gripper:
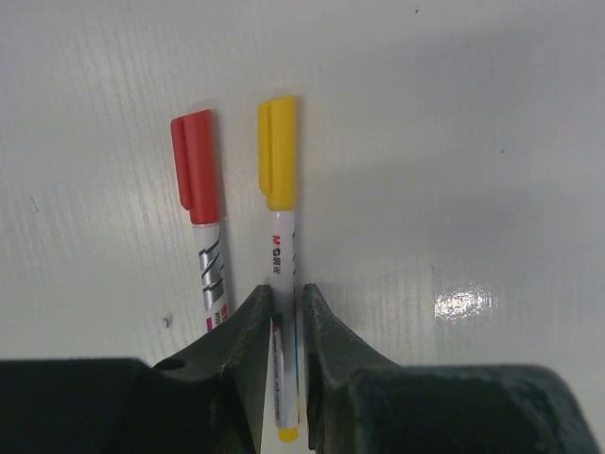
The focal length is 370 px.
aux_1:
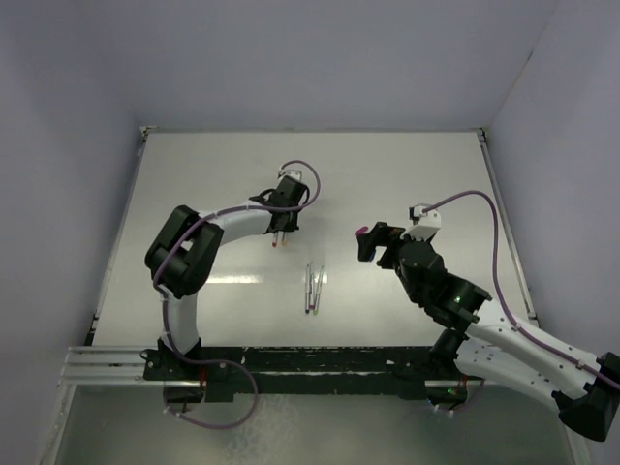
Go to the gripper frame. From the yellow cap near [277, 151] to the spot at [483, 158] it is 3.1 in.
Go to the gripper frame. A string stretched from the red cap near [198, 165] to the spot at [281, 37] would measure 2.2 in.
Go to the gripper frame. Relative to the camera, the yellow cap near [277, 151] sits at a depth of 5.2 in.
